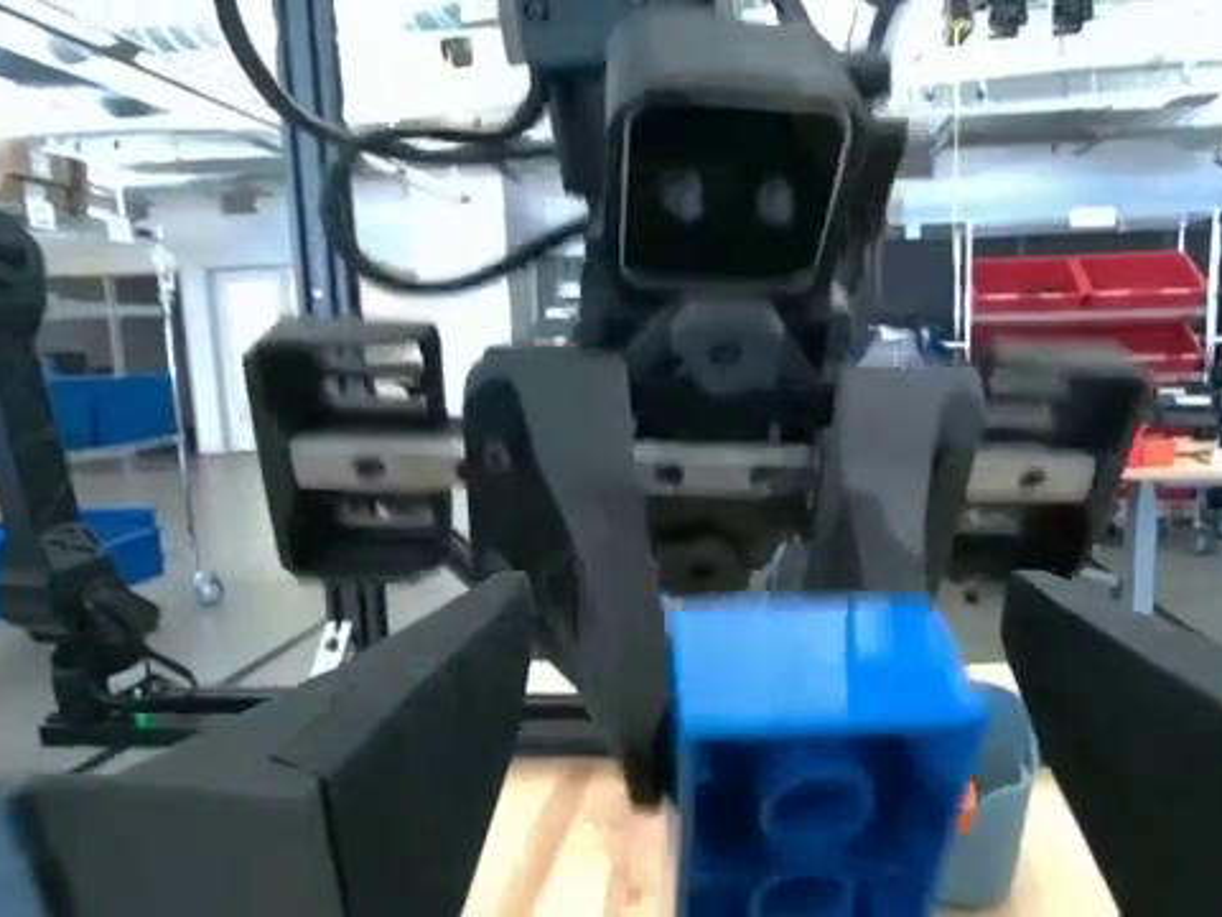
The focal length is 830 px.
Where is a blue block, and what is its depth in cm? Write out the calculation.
Pixel: (828, 709)
Edge pixels: (678, 755), (976, 755)
Span in the image = 976 - 678 = 298 px
True span ≈ 3.1 cm
Depth = focal length * true span / span in the image = 830 * 3.1 / 298 = 8.6 cm
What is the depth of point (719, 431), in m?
0.181
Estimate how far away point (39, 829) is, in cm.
3.6
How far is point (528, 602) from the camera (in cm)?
10.2
